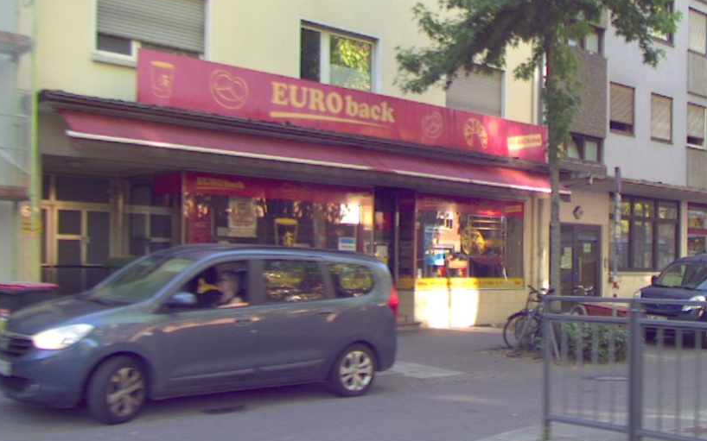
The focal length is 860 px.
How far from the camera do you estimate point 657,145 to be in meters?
24.0

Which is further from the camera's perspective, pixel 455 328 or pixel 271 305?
pixel 455 328

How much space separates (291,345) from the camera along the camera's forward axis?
9.16m

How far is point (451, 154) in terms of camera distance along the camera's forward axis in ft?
57.9

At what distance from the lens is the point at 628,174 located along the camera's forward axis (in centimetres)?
2020

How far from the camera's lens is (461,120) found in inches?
699

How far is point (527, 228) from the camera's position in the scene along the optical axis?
2020 cm

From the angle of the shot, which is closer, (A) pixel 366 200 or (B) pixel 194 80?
(B) pixel 194 80

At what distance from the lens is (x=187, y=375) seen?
8397 mm

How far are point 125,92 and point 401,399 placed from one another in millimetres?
7434

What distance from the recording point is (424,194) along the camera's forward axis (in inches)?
711

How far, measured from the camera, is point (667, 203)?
81.0 feet

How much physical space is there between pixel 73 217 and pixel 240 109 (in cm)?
401

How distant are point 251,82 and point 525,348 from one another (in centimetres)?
626

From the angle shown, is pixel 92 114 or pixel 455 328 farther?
pixel 455 328

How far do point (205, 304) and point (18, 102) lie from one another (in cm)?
472

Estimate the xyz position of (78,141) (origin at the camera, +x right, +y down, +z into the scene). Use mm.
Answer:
(-3745, -1035, 11967)

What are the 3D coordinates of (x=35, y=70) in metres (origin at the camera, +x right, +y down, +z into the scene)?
(-4.33, -1.96, 12.03)

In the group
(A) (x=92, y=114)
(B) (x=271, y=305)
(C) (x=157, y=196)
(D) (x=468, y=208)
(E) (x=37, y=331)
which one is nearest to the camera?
(E) (x=37, y=331)

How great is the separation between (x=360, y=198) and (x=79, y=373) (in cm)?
970

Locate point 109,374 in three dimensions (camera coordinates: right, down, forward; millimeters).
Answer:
(-2226, 1362, 7901)

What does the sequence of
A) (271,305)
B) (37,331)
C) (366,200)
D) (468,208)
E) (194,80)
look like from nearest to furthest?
1. (37,331)
2. (271,305)
3. (194,80)
4. (366,200)
5. (468,208)

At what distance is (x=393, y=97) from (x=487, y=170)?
2678mm
